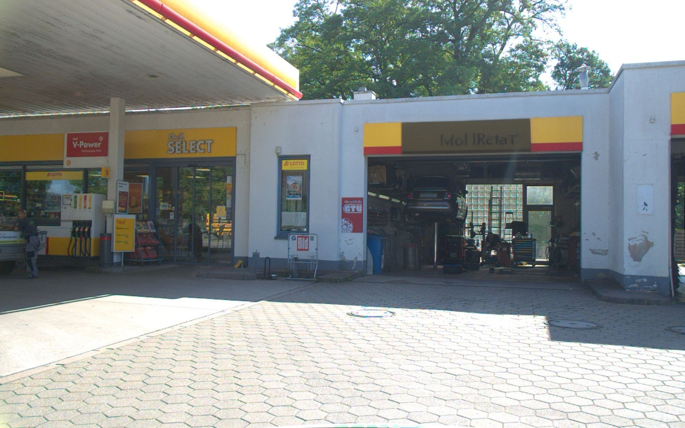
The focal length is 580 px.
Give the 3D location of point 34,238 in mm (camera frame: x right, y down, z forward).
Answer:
(-7563, 638, 13900)

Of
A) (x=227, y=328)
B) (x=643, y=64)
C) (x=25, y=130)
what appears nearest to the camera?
(x=227, y=328)

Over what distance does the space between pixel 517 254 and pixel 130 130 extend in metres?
13.8

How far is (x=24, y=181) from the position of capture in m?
18.7

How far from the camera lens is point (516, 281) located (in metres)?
14.3

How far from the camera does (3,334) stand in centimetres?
750

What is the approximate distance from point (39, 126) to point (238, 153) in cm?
718

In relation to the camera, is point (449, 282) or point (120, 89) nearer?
point (449, 282)

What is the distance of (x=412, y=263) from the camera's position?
17725mm

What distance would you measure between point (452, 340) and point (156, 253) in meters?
11.9

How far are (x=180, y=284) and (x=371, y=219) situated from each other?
6059 millimetres

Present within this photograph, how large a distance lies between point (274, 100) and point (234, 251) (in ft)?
13.8

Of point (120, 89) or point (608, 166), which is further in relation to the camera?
point (120, 89)

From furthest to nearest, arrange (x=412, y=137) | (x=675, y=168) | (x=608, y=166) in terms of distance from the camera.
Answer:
1. (x=412, y=137)
2. (x=608, y=166)
3. (x=675, y=168)

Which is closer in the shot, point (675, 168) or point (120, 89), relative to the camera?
point (675, 168)

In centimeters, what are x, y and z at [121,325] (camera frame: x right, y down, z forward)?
(-321, 156, 818)

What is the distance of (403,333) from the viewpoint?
767 centimetres

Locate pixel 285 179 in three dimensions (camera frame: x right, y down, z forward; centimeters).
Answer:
(-176, -84, 1620)

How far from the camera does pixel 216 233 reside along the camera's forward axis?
805 inches

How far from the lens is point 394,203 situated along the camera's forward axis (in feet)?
67.4

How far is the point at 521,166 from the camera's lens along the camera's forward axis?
74.5 feet

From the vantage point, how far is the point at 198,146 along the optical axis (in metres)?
16.8

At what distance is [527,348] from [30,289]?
1017 cm
